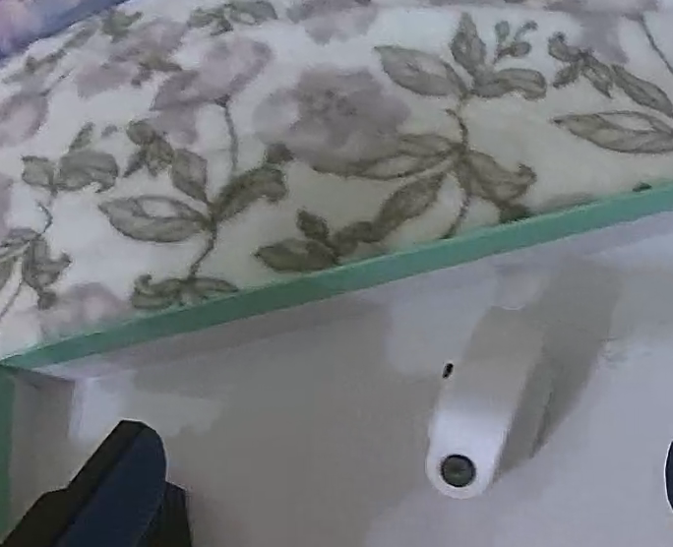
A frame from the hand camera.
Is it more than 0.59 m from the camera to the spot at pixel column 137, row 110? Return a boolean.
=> false
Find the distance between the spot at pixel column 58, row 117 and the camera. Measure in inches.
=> 13.1 in
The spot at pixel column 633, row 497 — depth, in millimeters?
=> 168 mm
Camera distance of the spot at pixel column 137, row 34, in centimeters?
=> 35.4 cm
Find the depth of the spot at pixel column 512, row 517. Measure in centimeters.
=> 17.6 cm
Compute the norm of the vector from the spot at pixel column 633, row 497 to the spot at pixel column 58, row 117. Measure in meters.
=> 0.354 m
